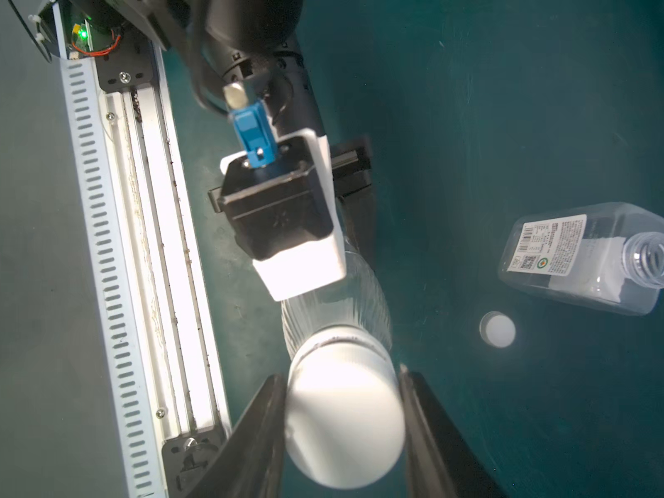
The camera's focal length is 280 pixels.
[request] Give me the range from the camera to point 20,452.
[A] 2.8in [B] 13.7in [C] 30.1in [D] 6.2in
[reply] [B]
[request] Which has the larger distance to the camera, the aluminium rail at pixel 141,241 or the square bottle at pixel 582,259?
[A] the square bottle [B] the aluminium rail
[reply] [B]
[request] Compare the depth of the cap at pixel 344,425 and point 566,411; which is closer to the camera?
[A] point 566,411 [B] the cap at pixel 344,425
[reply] [B]
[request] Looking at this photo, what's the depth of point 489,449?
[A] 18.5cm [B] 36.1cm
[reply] [B]
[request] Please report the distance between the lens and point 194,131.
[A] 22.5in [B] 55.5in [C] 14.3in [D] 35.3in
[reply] [C]
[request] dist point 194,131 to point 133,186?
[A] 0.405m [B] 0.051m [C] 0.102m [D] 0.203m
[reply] [C]
